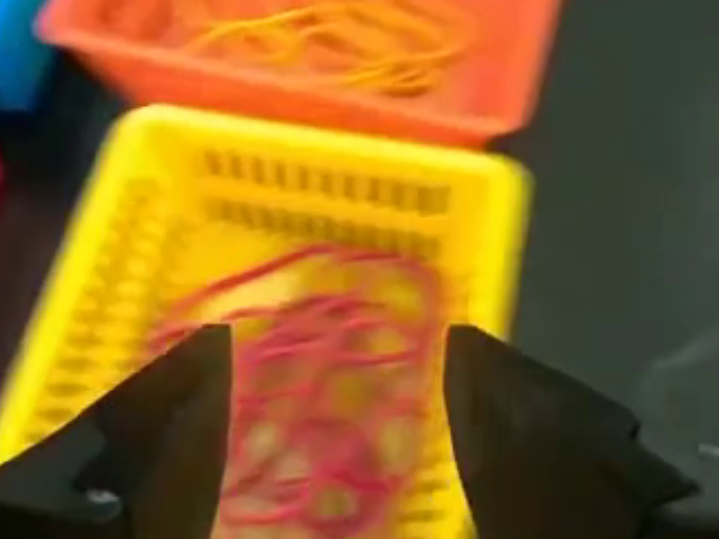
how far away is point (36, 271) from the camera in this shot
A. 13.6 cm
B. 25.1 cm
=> B
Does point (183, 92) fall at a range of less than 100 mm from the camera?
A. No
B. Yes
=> A
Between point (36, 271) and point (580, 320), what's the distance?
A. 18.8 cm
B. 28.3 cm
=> A
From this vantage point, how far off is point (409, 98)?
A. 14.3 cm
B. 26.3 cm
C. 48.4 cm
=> B
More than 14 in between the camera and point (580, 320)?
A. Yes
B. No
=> B
